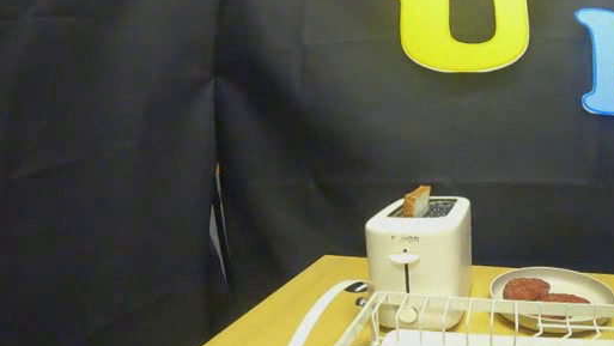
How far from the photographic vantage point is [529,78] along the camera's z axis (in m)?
0.72

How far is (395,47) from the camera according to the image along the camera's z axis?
83.5 centimetres

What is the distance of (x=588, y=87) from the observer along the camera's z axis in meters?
0.66

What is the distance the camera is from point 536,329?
0.38m

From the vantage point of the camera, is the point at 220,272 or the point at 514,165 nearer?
the point at 514,165

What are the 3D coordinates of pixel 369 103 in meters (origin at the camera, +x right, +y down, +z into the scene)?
(0.126, -0.178, 0.854)

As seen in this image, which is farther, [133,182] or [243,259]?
[243,259]

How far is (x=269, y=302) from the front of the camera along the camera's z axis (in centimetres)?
59.6

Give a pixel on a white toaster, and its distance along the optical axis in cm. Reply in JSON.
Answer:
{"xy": [418, 255], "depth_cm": 42.8}

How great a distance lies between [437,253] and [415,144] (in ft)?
1.42

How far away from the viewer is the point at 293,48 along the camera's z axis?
0.93 meters

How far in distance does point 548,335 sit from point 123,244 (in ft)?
2.74

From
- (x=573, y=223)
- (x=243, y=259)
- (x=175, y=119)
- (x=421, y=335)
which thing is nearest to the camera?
(x=421, y=335)

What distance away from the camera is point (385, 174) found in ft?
2.75

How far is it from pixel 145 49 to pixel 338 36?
451 millimetres

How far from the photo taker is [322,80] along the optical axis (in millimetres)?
897

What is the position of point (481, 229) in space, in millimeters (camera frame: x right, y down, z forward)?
(360, 126, 747)

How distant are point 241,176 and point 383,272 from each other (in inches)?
24.22
